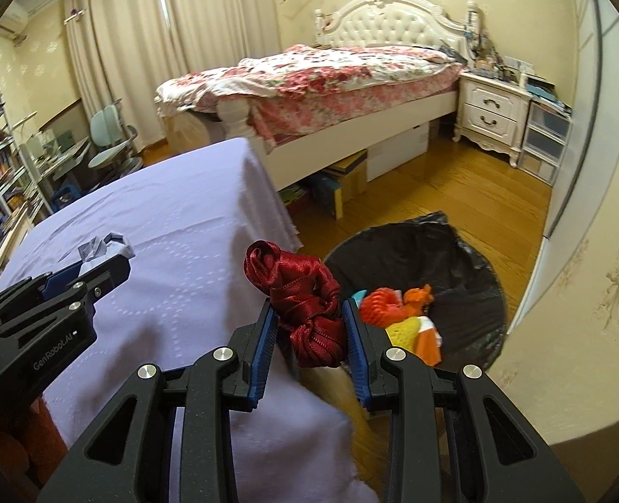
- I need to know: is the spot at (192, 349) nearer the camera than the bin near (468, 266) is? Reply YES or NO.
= YES
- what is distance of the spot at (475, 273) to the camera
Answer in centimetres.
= 32.8
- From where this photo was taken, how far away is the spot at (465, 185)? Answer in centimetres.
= 122.4
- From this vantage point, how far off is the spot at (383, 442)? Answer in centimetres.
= 52.7
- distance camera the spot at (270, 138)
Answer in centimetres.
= 71.1
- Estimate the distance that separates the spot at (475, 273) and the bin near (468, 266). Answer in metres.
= 0.017
